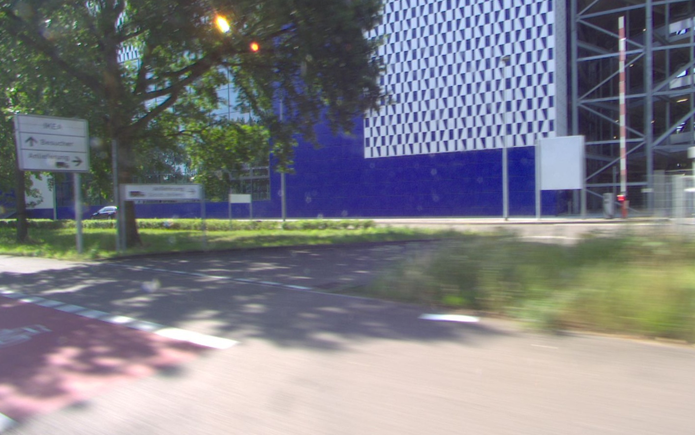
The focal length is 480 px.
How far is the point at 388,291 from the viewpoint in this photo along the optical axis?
6.92m

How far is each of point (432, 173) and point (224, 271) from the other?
1084 inches

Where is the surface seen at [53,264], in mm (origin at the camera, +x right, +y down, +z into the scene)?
(-7106, 1101, 12540)

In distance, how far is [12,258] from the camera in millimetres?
14311

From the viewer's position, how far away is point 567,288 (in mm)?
5328

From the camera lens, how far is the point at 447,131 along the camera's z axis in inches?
1377

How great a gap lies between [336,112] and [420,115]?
17739 millimetres

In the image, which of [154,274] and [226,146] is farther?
[226,146]

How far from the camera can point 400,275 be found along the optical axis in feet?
24.6

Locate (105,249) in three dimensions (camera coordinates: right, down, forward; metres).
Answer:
(-7.73, 0.99, 16.42)

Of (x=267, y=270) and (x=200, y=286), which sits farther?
(x=267, y=270)

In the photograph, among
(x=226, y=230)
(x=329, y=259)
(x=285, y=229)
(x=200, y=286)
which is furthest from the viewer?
(x=226, y=230)

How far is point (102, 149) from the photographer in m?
23.2

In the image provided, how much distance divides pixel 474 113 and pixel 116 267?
91.2ft

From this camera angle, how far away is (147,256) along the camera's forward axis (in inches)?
539

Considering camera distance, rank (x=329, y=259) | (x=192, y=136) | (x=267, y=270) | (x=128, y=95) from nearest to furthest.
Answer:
(x=267, y=270) < (x=329, y=259) < (x=128, y=95) < (x=192, y=136)

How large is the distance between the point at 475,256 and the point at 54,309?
609 centimetres

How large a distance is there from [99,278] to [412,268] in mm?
6540

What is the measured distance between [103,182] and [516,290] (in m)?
24.0

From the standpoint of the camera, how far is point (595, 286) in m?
4.84

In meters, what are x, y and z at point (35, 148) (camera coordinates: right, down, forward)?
(-7.98, -1.72, 13.27)

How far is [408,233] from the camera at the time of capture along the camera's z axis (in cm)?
1882

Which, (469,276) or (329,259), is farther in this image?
(329,259)
